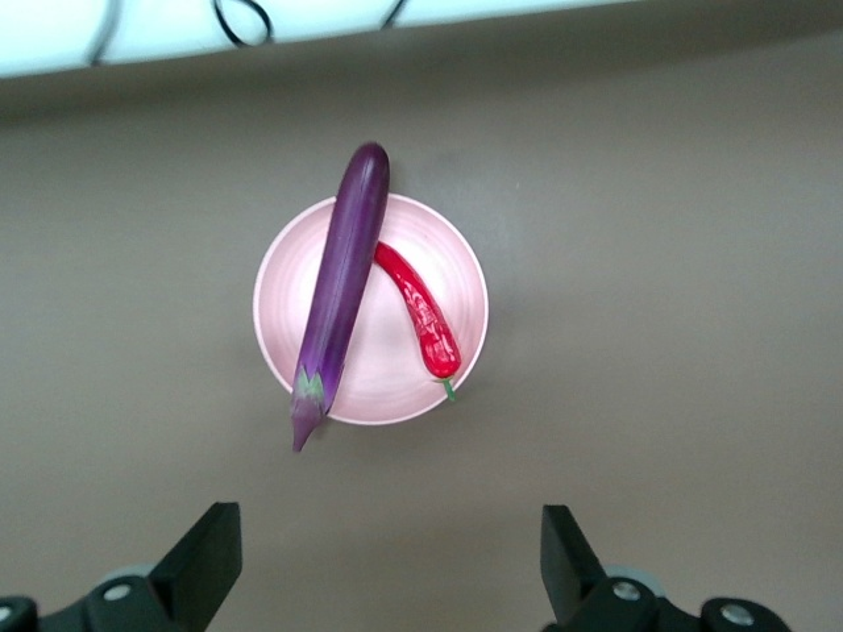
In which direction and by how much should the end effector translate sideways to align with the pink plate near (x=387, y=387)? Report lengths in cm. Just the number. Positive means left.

+2.4

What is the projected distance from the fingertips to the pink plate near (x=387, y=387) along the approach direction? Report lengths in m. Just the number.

0.293

